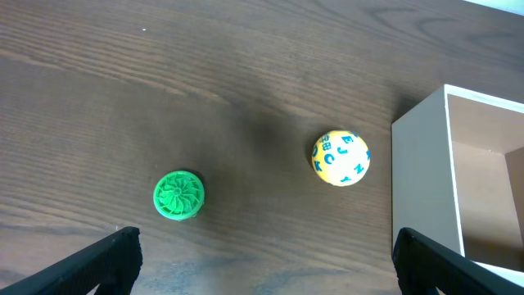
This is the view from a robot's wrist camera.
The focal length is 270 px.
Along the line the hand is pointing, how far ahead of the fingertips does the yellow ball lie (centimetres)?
18.0
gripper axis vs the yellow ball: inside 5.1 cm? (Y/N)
N
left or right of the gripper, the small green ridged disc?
left
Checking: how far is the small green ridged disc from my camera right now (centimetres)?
28.0
